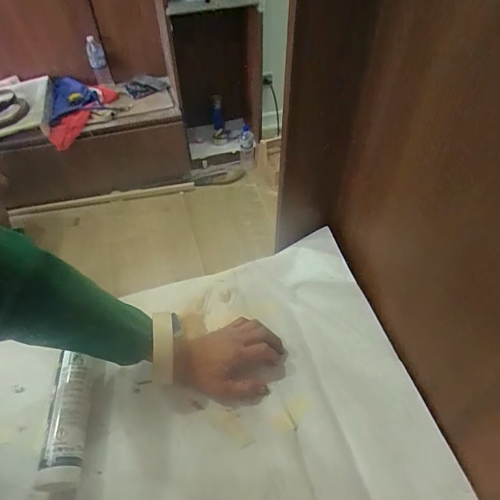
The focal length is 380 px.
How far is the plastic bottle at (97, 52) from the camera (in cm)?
157.4
